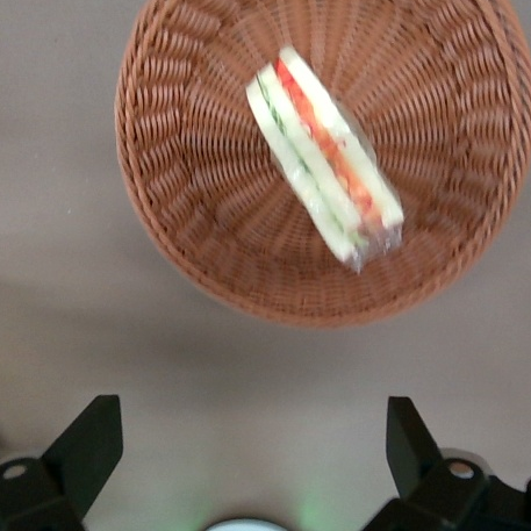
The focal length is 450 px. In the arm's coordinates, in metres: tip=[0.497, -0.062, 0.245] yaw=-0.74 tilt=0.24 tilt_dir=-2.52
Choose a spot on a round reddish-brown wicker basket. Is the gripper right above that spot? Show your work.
Round reddish-brown wicker basket: pixel (421, 54)
Where the gripper would land: (289, 211)
Offset right in the picture ≈ 0.098 m
Offset up in the picture ≈ 0.121 m
Picture right, in the arm's axes = (cos(yaw), sin(yaw)) = (cos(-0.74), sin(-0.74)) = (0.738, -0.674)
Picture up, in the arm's axes = (-sin(yaw), cos(yaw)) = (0.674, 0.738)
Move = offset right × picture right + offset up × picture up = 0.098 × (0.738, -0.674) + 0.121 × (0.674, 0.738) = (0.154, 0.023) m
New position = tip + move = (0.497, -0.062) + (0.154, 0.023) = (0.651, -0.039) m
Length of the move = √(0.154² + 0.023²) = 0.156 m
Lined up (within 0.02 m)? 0.156 ≥ 0.02, so no
